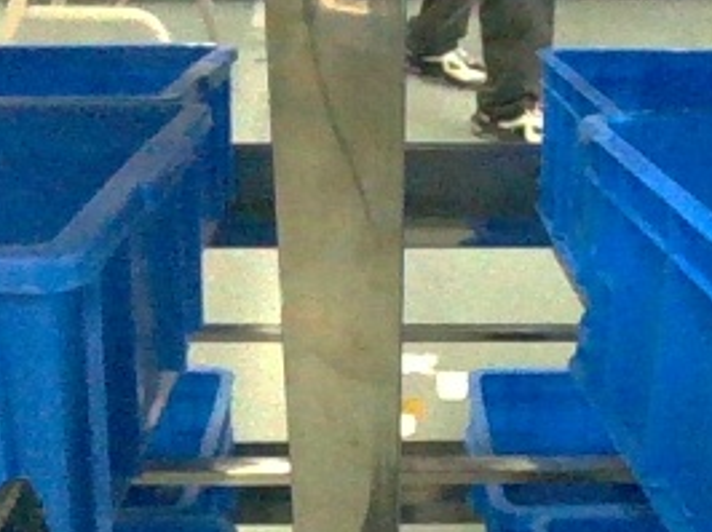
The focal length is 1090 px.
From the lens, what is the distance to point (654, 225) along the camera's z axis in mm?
532

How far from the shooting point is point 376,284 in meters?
0.332

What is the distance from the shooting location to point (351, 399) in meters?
0.351

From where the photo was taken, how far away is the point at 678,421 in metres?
0.510

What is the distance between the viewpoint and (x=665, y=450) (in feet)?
1.731

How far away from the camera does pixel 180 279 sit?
71.7 cm

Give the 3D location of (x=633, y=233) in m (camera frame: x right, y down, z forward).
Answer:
(0.145, -0.017, 0.563)

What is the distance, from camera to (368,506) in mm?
374

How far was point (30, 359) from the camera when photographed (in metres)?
0.452

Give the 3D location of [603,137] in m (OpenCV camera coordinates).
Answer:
(0.136, -0.071, 0.593)

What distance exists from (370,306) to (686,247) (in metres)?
0.218

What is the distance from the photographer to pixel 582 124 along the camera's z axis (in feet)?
2.074

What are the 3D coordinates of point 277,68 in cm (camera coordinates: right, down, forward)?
(-2.1, -5.4, 29.7)
